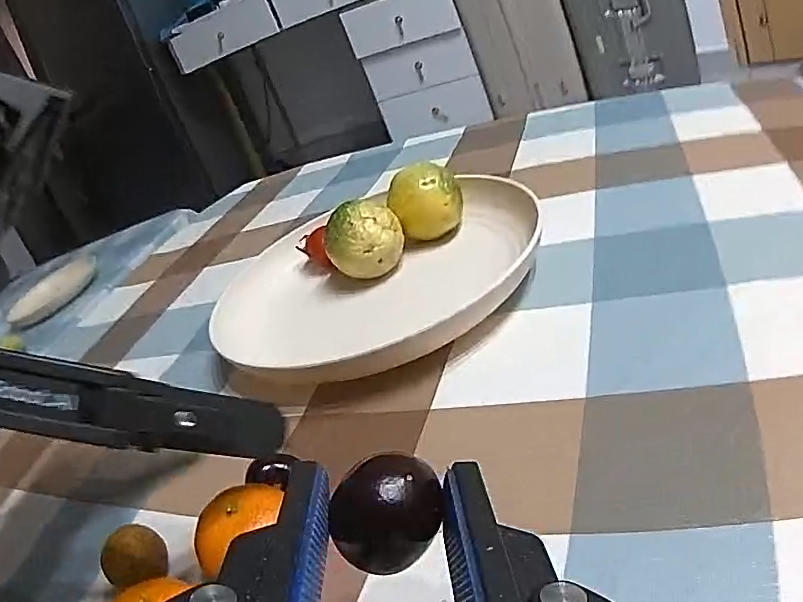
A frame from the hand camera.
The green bumpy fruit near <362, 231> and the cream plate near <290, 321> sit about 7 cm from each other.
The yellow fruit near <134, 556> sits 21 cm from the camera.
The green bumpy fruit near <362, 231> is roughly 5 cm across.
